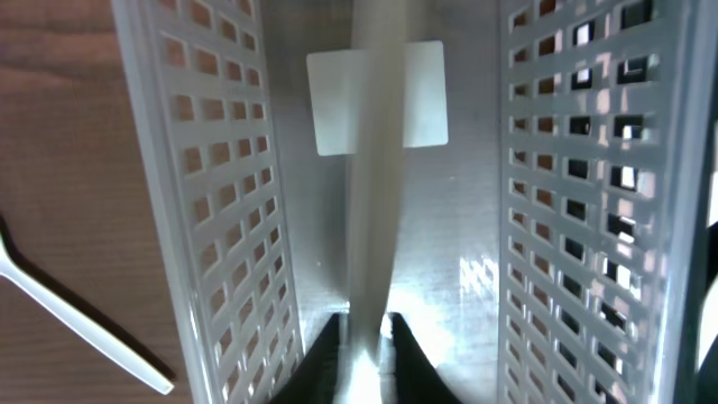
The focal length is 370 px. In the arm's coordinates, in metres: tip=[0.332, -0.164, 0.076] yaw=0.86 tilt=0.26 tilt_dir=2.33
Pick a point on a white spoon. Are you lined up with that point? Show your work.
White spoon: at (106, 342)
Going straight down, the gripper lands at: (354, 238)
Offset right in the image ~ -0.130 m
Offset up in the image ~ -0.059 m
Image right, in the arm's axes = (cos(yaw), sin(yaw)) = (cos(0.86), sin(0.86)) = (0.652, 0.758)
Image up, in the arm's axes = (-sin(yaw), cos(yaw)) = (-0.758, 0.652)
Move = offset right * image right + offset up * image up = -0.130 * (0.652, 0.758) + (-0.059) * (-0.758, 0.652) = (-0.040, -0.137) m
New position = tip + move = (0.332, -0.164) + (-0.040, -0.137) = (0.292, -0.301) m
Distance to move = sqrt((-0.040)**2 + (-0.137)**2) = 0.143 m
Lined up (within 0.02 m)? 0.143 >= 0.02, so no
